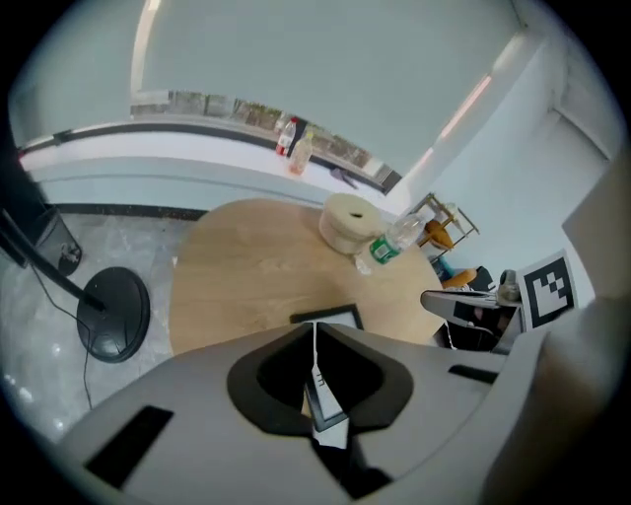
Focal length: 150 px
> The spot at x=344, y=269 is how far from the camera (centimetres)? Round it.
about 40 cm
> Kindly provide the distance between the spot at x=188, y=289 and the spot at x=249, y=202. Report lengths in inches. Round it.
about 11 in
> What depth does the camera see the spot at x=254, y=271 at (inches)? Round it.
about 11 in
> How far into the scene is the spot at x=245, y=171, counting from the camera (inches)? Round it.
about 25 in
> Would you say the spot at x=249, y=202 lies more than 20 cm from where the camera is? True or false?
true
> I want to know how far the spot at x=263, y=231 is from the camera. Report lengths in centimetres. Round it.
about 35 cm
